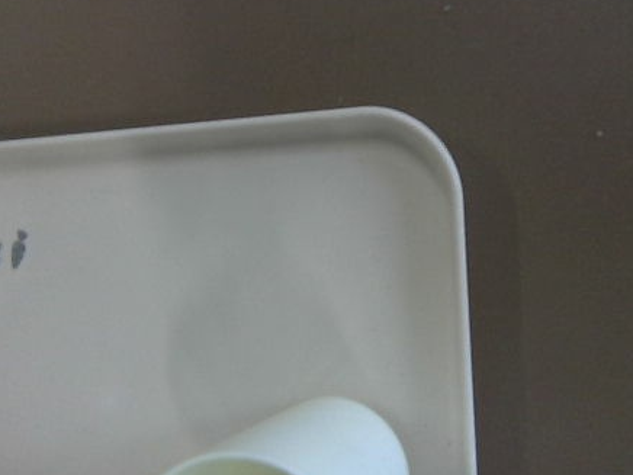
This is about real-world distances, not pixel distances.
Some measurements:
(1) I'm wondering how far point (193, 249) is from point (103, 48). A rough figure will do.
Solution: 9 cm
(2) How far away does point (127, 80) sit from the point where this was shot? A rough figure will do.
Solution: 28 cm
(3) Are the camera and point (533, 275) less than 10 cm apart? True or false?
Solution: False
(4) Please verify whether the lens is less than 20 cm from point (241, 288). True or false?
Solution: False
(5) Give me the depth of point (68, 414). A rough figure will do.
Solution: 30 cm
(6) Please report the distance between the lens and point (6, 160). A rough figure will do.
Solution: 30 cm
(7) If I drew a straight line from point (68, 414) to point (241, 288), how long would it be? A rough figure will do.
Solution: 10 cm
(8) How far off is point (193, 249) from whoever took this picture? A rough figure will do.
Solution: 28 cm
